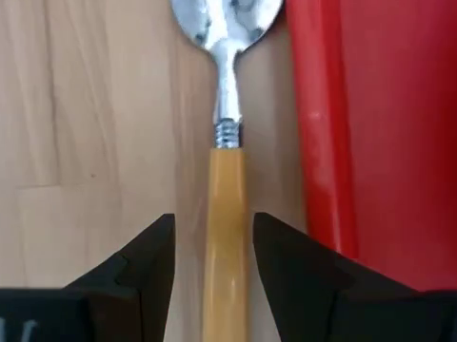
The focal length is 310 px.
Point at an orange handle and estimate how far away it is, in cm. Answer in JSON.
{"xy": [225, 291], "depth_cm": 10.9}
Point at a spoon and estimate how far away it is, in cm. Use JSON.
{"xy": [225, 25], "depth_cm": 10.8}
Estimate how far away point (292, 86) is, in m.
0.111
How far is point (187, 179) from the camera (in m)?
0.118
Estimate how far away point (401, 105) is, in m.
0.104
